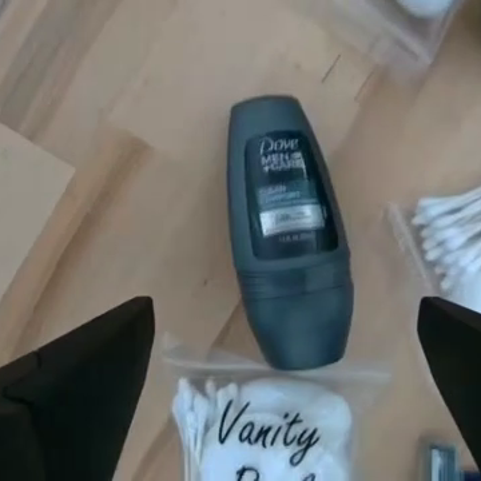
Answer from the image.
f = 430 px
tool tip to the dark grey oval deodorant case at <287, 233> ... 5.6cm
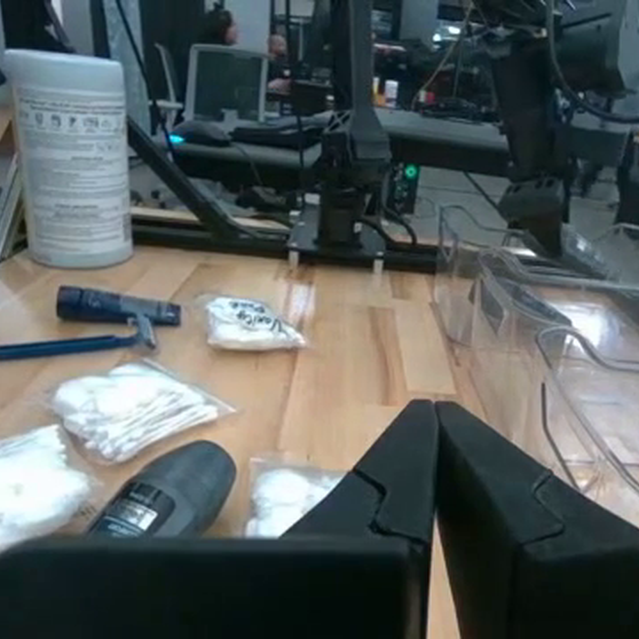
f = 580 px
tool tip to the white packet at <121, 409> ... 31.2cm
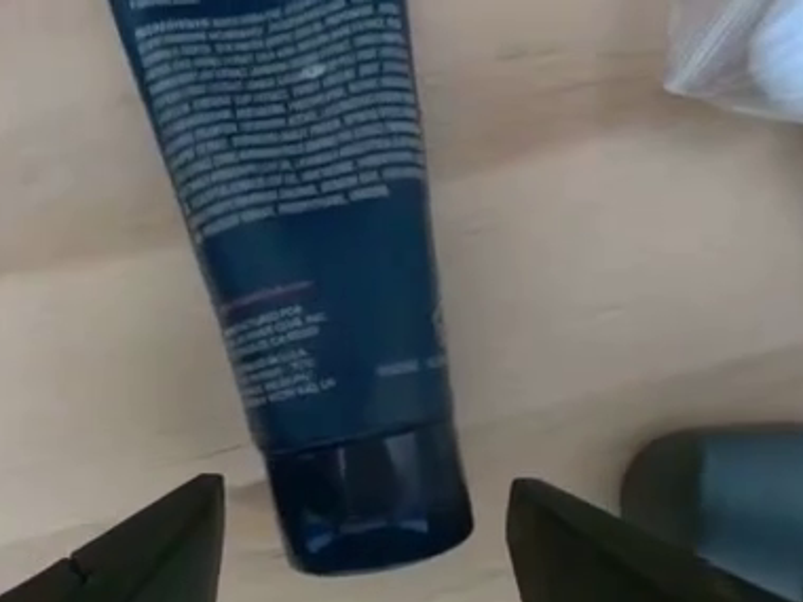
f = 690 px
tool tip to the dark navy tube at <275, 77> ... 6.5cm
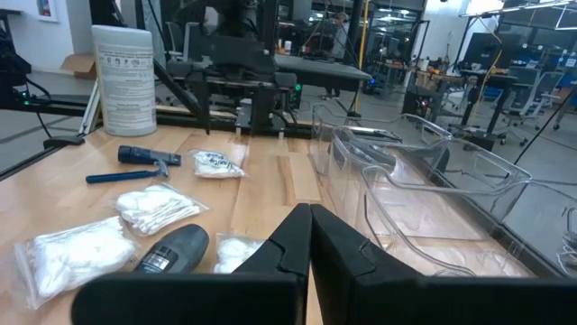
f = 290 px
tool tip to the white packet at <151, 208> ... 31.1cm
